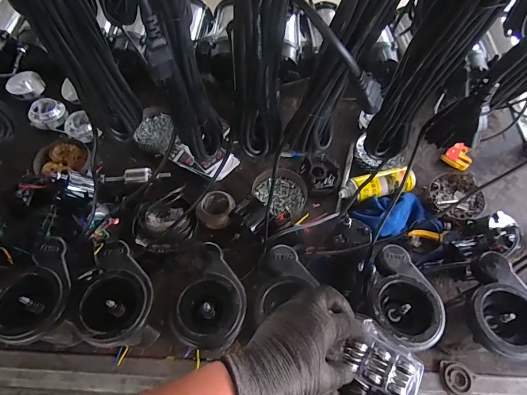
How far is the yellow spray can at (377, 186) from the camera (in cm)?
83.1
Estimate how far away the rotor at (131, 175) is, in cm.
83.8
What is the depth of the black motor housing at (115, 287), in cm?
57.0
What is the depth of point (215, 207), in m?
0.766
